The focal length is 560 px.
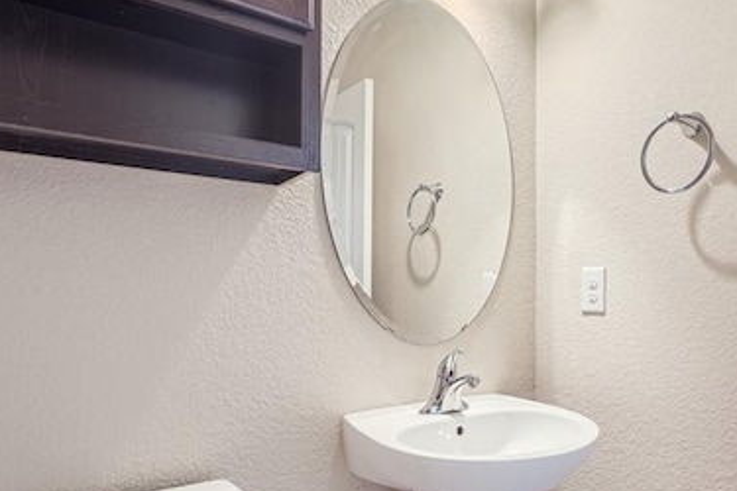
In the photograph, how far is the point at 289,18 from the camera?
1.07m

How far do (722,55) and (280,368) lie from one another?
3.82 feet

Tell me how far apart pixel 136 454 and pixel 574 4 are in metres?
1.50

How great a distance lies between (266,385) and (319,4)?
75cm

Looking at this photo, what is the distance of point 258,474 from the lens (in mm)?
1172

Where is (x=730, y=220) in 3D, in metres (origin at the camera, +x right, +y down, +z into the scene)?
(0.77, -0.05, 1.10)

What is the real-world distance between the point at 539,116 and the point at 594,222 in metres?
0.38

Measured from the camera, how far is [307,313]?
1259 millimetres

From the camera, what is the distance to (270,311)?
1.22 meters

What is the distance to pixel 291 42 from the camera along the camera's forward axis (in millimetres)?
1095

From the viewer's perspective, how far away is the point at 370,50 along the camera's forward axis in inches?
55.0

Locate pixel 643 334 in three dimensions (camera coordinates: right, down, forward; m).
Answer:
(0.67, 0.22, 1.26)

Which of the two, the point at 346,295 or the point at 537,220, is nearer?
the point at 346,295

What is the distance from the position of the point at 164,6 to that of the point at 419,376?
3.00 feet

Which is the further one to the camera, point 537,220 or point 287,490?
point 537,220

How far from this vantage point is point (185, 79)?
1.18 m

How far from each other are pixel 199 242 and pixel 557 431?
880 millimetres

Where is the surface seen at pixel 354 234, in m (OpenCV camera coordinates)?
(-0.02, -0.02, 1.33)

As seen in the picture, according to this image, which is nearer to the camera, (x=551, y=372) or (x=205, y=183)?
(x=205, y=183)

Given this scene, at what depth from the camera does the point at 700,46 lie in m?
1.20

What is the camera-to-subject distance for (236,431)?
1167 mm
